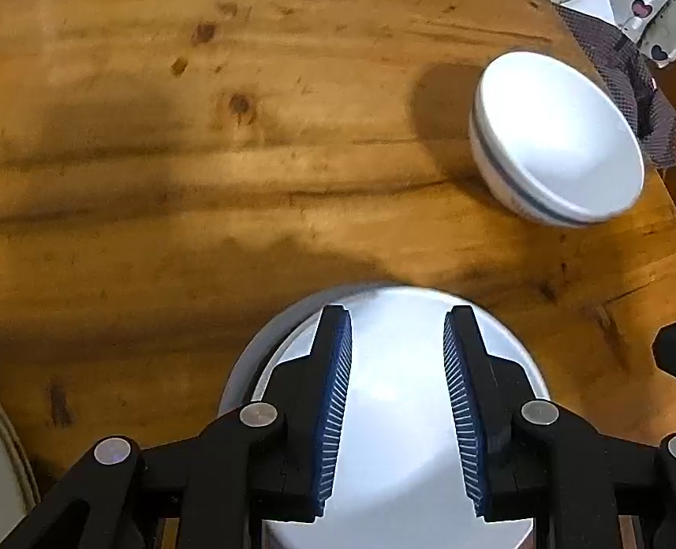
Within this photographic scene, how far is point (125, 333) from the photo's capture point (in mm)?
202

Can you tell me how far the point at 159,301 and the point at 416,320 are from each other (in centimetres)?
11.5

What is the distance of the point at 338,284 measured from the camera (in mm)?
235

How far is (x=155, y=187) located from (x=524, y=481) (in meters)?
0.215

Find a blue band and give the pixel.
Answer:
[509,178]

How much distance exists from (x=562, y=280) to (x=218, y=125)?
21.9 cm

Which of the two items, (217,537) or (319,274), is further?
(319,274)

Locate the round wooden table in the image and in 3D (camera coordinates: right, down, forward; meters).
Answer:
(80, 142), at (-0.141, -0.065, 0.228)

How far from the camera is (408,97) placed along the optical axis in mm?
294

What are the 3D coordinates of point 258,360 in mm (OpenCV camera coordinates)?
(-29, 31, 174)

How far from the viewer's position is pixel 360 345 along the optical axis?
0.587ft

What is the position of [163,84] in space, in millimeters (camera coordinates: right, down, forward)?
(-104, -106, 253)

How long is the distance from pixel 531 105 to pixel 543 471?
0.253m

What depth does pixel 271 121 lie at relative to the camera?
261 mm

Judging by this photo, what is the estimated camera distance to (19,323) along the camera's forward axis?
189 mm

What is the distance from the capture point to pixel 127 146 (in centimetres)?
23.4

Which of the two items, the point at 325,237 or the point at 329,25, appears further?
the point at 329,25

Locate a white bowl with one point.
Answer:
(396, 427)

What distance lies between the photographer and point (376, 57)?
11.88 inches
